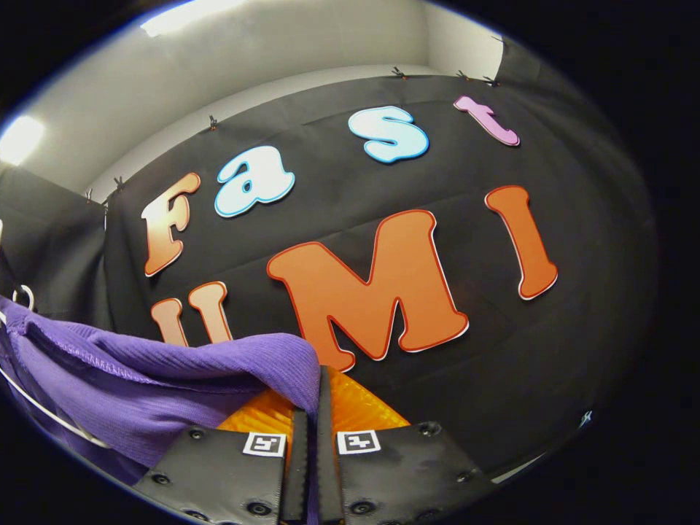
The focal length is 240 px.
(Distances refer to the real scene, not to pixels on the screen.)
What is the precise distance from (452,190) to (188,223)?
0.742 m

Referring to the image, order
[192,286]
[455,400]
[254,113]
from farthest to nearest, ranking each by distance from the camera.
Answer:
[254,113] > [192,286] > [455,400]

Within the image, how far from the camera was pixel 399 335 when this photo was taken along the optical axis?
45.1 centimetres

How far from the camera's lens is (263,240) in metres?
0.527

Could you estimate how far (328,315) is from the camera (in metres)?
0.468

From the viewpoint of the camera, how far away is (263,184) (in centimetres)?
57.3

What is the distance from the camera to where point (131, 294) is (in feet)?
1.810

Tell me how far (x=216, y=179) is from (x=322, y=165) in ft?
1.146

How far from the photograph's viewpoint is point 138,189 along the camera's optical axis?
667mm

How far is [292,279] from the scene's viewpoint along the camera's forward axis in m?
0.493

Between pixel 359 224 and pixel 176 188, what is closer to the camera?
pixel 359 224

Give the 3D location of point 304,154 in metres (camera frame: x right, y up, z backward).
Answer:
(-0.115, 0.344, -0.584)

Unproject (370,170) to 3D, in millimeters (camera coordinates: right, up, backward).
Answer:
(60, 260, -544)

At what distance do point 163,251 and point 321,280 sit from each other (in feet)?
1.754

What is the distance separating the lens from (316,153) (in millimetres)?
580

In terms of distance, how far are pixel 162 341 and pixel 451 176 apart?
3.209ft

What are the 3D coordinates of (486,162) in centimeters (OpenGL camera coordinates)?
(40.4, 31.5, -52.6)

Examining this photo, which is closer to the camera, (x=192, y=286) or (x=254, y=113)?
(x=192, y=286)

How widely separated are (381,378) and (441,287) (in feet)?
0.814

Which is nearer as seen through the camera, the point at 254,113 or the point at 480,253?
the point at 480,253

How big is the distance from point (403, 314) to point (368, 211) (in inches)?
10.23

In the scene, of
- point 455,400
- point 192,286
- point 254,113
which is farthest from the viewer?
point 254,113

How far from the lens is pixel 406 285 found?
1.531ft
